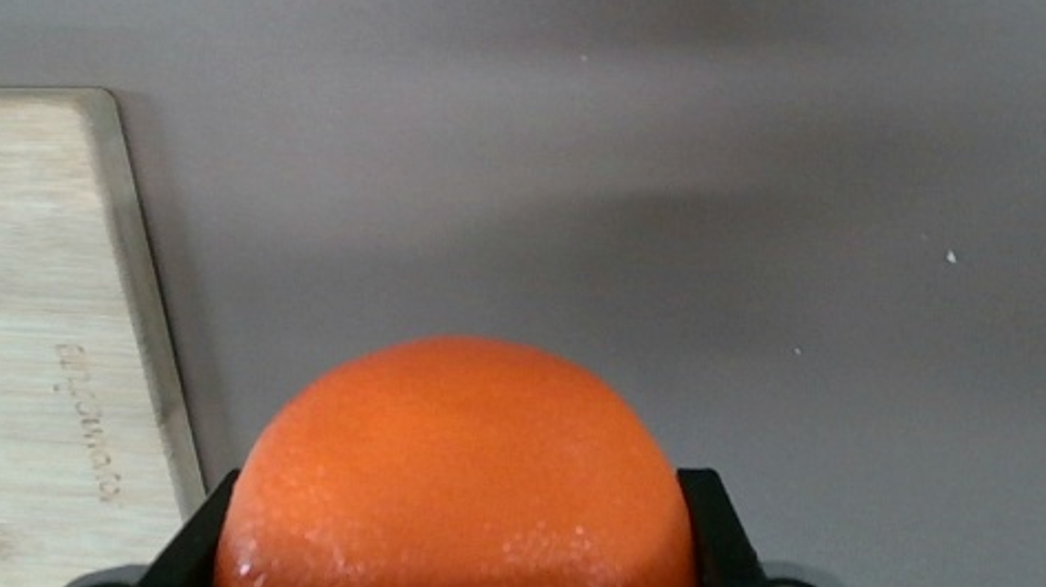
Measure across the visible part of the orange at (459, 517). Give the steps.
Real span ≈ 6.6 cm
Edges: (228, 517), (687, 517)
Span in the image = 687 − 228 = 459 px
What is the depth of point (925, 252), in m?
0.248
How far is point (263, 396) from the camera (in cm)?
29.8
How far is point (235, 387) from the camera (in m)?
0.298
